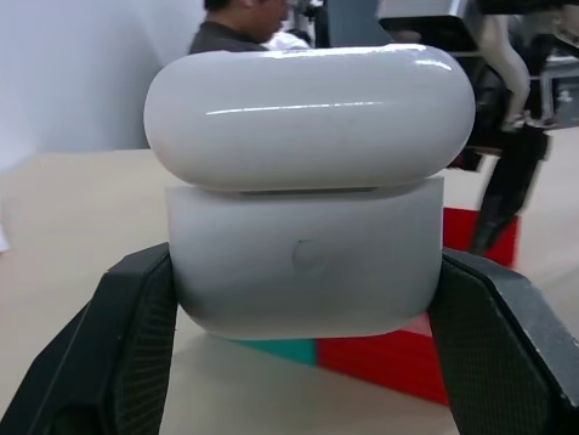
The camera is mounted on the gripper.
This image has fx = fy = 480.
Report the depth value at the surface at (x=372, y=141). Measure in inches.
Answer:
3.0
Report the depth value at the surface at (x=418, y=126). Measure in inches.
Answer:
3.0
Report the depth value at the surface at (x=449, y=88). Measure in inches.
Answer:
3.1
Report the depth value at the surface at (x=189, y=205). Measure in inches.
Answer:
3.3
